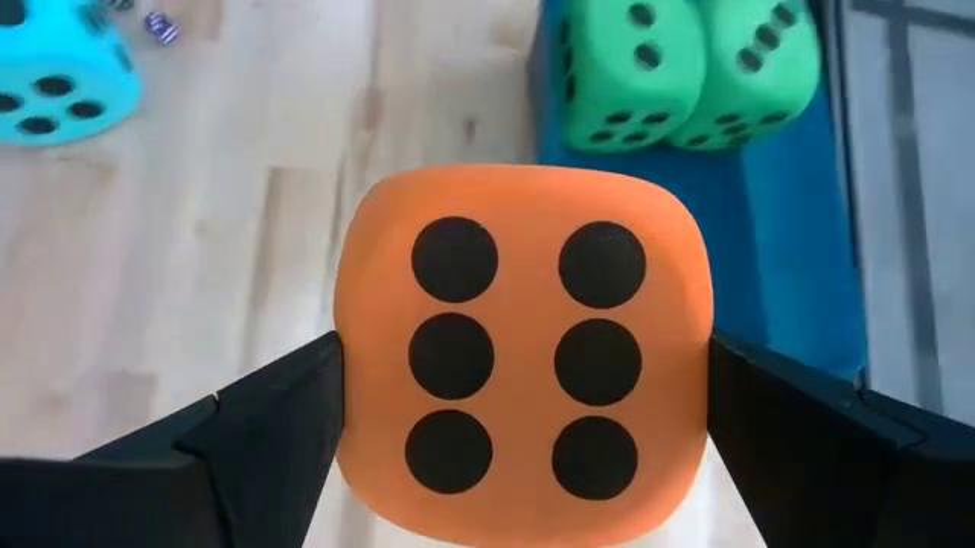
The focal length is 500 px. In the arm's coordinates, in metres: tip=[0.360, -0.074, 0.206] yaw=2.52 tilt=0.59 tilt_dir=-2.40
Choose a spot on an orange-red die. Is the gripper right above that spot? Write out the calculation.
Orange-red die: pixel (526, 309)
Going straight down, the gripper lands at: (532, 354)
Error right in the image ≈ -0.004 m
Error up in the image ≈ 0.008 m
Image right, in the arm's axes = (cos(yaw), sin(yaw)) = (cos(2.52), sin(2.52)) = (-0.813, 0.582)
Image up, in the arm's axes = (-sin(yaw), cos(yaw)) = (-0.582, -0.813)
Move = error right × image right + error up × image up = -0.004 × (-0.813, 0.582) + 0.008 × (-0.582, -0.813) = (-0.001, -0.009) m
New position = tip + move = (0.360, -0.074) + (-0.001, -0.009) = (0.359, -0.083) m
Distance to move = √((-0.001)² + (-0.009)²) = 0.009 m
Lined up (within 0.02 m)? 0.009 < 0.02, so yes
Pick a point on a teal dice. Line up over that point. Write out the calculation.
Teal dice: pixel (689, 73)
Going straight down, the gripper lands at: (532, 354)
Error right in the image ≈ 0.128 m
Error up in the image ≈ 0.170 m
Image right, in the arm's axes = (cos(yaw), sin(yaw)) = (cos(2.52), sin(2.52)) = (-0.813, 0.582)
Image up, in the arm's axes = (-sin(yaw), cos(yaw)) = (-0.582, -0.813)
Move = error right × image right + error up × image up = 0.128 × (-0.813, 0.582) + 0.170 × (-0.582, -0.813) = (-0.203, -0.064) m
New position = tip + move = (0.360, -0.074) + (-0.203, -0.064) = (0.157, -0.138) m
Distance to move = √((-0.203)² + (-0.064)²) = 0.213 m
Lined up already (within 0.02 m)? 0.213 ≥ 0.02, so no
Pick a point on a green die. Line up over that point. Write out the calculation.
Green die: pixel (631, 40)
Going straight down, the gripper lands at: (532, 354)
Error right in the image ≈ 0.092 m
Error up in the image ≈ 0.186 m
Image right, in the arm's axes = (cos(yaw), sin(yaw)) = (cos(2.52), sin(2.52)) = (-0.813, 0.582)
Image up, in the arm's axes = (-sin(yaw), cos(yaw)) = (-0.582, -0.813)
Move = error right × image right + error up × image up = 0.092 × (-0.813, 0.582) + 0.186 × (-0.582, -0.813) = (-0.183, -0.098) m
New position = tip + move = (0.360, -0.074) + (-0.183, -0.098) = (0.177, -0.172) m
Distance to move = √((-0.183)² + (-0.098)²) = 0.208 m
Lined up already (within 0.02 m)? 0.208 ≥ 0.02, so no
